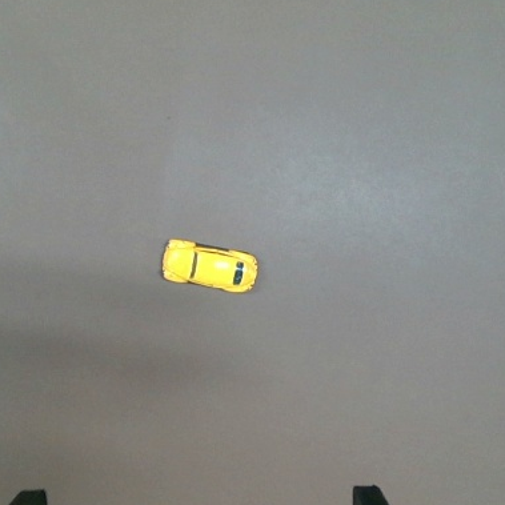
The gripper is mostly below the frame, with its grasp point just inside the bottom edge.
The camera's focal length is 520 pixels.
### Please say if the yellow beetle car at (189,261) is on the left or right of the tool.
Left.

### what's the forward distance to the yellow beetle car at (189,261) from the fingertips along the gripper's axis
16.6 in.

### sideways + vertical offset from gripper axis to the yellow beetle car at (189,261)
Left: 1.5 in, up: 2.4 in.

